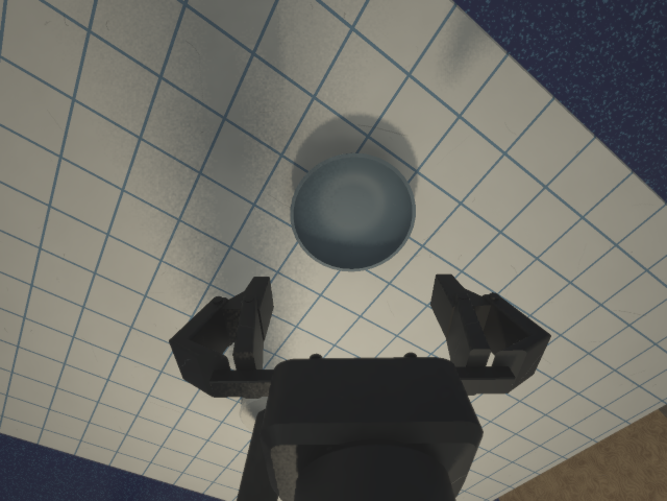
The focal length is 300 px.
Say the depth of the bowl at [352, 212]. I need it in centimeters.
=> about 28.6 cm
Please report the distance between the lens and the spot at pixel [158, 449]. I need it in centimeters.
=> about 47.4 cm
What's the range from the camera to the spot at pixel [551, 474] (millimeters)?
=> about 823 mm
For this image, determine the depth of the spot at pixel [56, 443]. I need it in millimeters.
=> about 467 mm
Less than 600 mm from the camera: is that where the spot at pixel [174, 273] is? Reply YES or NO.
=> YES
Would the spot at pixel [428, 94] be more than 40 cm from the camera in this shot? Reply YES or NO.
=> NO
